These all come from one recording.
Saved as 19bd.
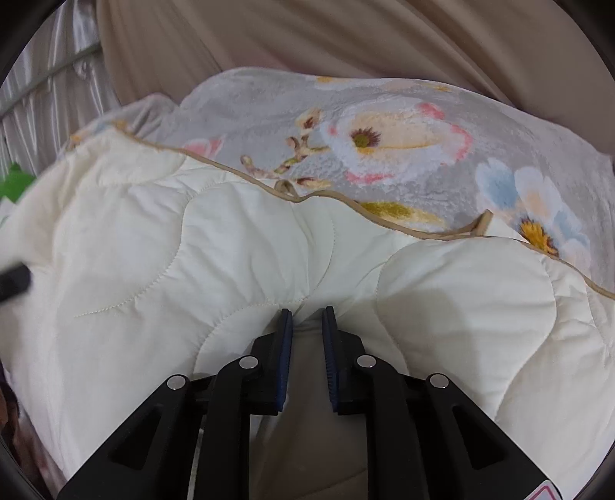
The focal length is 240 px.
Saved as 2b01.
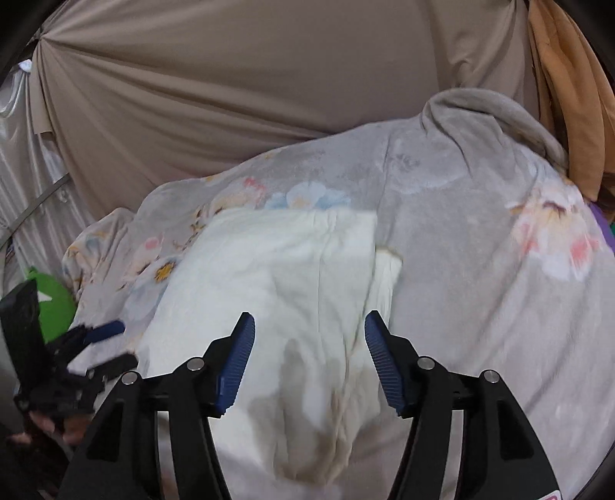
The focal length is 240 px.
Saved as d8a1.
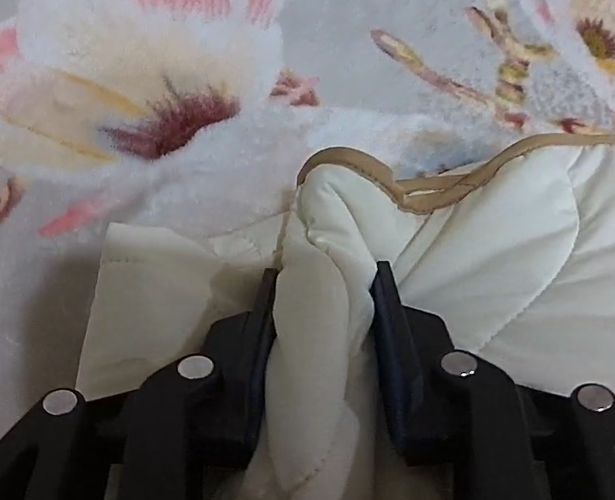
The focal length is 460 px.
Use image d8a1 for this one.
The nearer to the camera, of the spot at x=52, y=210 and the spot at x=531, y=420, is the spot at x=531, y=420.
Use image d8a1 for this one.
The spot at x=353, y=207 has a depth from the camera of 0.127 m.
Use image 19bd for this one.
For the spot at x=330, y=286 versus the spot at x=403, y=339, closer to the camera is the spot at x=403, y=339.
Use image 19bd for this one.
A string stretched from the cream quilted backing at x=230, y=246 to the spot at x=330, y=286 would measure 0.055 m.
